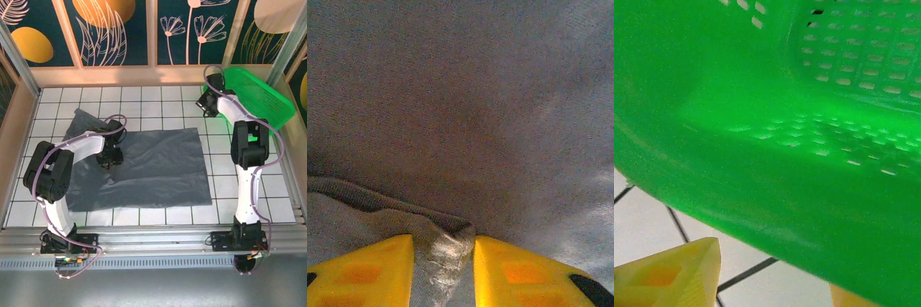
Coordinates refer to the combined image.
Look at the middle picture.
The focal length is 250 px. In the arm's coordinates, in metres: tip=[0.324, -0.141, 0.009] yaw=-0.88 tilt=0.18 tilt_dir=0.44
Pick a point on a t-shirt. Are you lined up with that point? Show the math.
T-shirt: at (459, 96)
Spot straight below the gripper: (442, 247)
Gap right in the picture ≈ 0.005 m
Gap up in the picture ≈ 0.054 m
Picture right, in the arm's axes = (cos(yaw), sin(yaw)) = (cos(-0.88), sin(-0.88)) = (0.637, -0.771)
Picture up, in the arm's axes = (-sin(yaw), cos(yaw)) = (0.771, 0.637)
Move = gap right × picture right + gap up × picture up = 0.005 × (0.637, -0.771) + 0.054 × (0.771, 0.637) = (0.045, 0.031) m
Target = tip + move = (0.324, -0.141) + (0.045, 0.031) = (0.369, -0.110) m
Length of the move = √(0.045² + 0.031²) = 0.055 m
Lined up (within 0.02 m)? 0.055 ≥ 0.02, so no
